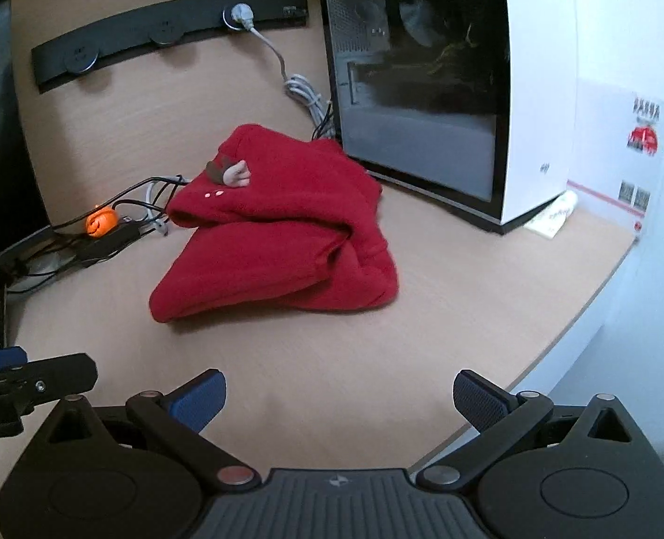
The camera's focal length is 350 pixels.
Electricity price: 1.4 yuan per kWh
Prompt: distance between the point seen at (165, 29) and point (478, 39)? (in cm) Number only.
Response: 44.0

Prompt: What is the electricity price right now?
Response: The electricity price is 1.4 yuan per kWh.

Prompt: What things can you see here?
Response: Red fabric, computer case, black strip, white plug, cables, orange object, gripper jaws, desk

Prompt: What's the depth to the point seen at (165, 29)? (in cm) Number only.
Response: 41.2

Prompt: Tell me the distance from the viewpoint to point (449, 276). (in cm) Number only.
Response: 34.7

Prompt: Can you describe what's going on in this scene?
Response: A folded red fabric item lies on a light wood-toned desk, with a white computer case with a dark see-through side panel to its right. Behind it, a white plug sits in a black strip on the back panel, and tangled cables run along the left side. The dark jaws of a gripper with blue pads reach in from the bottom of the view.

